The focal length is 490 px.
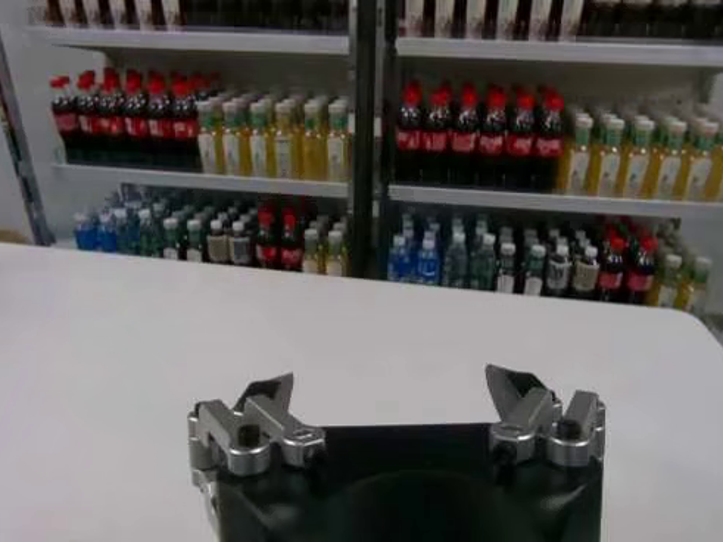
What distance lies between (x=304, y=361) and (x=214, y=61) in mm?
1391

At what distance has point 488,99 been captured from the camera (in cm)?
122.7

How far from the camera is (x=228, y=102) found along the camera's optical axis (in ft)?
4.638

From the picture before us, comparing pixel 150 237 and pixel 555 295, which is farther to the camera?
pixel 150 237

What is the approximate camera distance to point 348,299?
0.575 m

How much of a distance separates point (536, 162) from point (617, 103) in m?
0.361

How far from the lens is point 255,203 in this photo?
5.325 feet

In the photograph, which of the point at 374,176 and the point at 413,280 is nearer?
the point at 374,176

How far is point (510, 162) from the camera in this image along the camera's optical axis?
1245 millimetres

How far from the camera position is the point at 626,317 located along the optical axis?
542mm

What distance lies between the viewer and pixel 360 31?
3.565 ft

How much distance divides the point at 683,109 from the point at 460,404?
133.7 centimetres

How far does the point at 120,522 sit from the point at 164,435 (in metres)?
0.076

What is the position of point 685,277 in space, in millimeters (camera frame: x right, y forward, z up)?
(856, 1247, -18)

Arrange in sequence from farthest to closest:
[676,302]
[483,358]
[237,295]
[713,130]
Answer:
[676,302], [713,130], [237,295], [483,358]

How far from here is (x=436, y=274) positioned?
1.369 metres

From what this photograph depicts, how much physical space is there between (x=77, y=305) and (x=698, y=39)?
1.363m

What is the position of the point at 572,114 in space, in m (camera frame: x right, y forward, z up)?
(0.544, 1.239, 0.404)

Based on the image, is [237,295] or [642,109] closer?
[237,295]

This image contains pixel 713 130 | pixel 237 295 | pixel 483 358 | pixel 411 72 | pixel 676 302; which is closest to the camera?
pixel 483 358

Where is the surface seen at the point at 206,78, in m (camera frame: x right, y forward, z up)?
(-0.456, 1.467, 0.568)

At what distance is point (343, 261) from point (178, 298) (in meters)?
0.859

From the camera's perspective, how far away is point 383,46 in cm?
110.8
